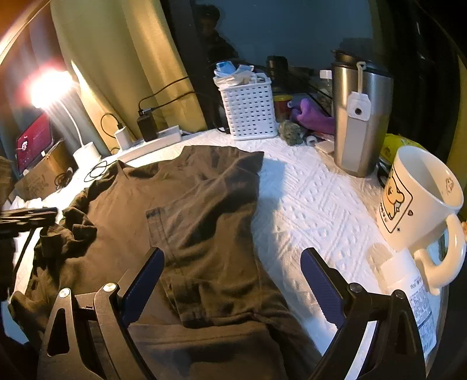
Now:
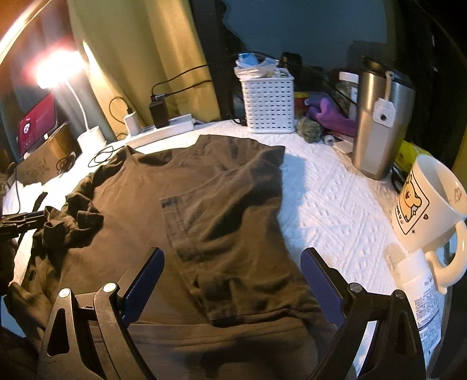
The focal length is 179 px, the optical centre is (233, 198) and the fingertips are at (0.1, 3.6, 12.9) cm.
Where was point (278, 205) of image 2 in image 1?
[252, 211]
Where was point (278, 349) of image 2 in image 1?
[243, 351]
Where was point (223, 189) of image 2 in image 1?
[199, 198]
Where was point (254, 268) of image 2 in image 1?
[224, 273]
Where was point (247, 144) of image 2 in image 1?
[228, 152]
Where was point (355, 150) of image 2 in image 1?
[336, 148]
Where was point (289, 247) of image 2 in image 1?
[261, 251]
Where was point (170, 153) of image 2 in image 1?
[157, 165]
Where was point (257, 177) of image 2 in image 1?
[231, 185]
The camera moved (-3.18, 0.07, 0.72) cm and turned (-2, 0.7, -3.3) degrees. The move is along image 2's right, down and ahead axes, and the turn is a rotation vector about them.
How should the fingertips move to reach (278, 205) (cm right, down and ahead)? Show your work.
Match in image 1: (252, 211)
Lens distortion: small
Without the rotation = (252, 211) rotated by (2, -0.7, 3.3) degrees = (249, 206)
Disparity in x = 249 − 278 = -29 px
Pixels from centre = 249 − 233 = 16 px
Depth = (focal length × move right − pixels from centre × move ahead) / disparity = (179 × (-3.18) − 16 × 0.72) / (-29) = (-569.22 − 11.52) / (-29) = -580.74 / (-29) = 20.0 cm
Right of the camera ≈ 5.2 cm
Down from the camera ≈ 0.8 cm
Offset = (right, down, depth) − fingertips = (5.2, 0.8, 20.0) − (0.1, 3.6, 12.9) = (5.1, -2.8, 7.1) cm
Between the fingers? no
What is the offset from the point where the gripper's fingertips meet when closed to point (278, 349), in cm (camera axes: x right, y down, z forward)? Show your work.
Match in image 1: (243, 351)
Lens distortion: too large to triangulate
Depth ≈ 8.7 cm
Right of the camera ≈ 3.1 cm
Down from the camera ≈ 10.2 cm
Offset = (right, down, depth) − fingertips = (3.1, 10.2, 8.7) − (0.1, 3.6, 12.9) = (3.0, 6.6, -4.2) cm
Between the fingers? no
